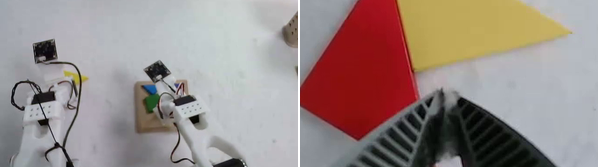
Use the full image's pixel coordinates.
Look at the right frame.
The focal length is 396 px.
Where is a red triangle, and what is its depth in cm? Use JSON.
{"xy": [361, 69], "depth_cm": 15.9}
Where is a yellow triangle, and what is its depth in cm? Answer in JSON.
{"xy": [463, 11], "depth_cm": 15.7}
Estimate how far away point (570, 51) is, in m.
0.16
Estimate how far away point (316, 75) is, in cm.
15.9
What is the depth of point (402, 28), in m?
0.16
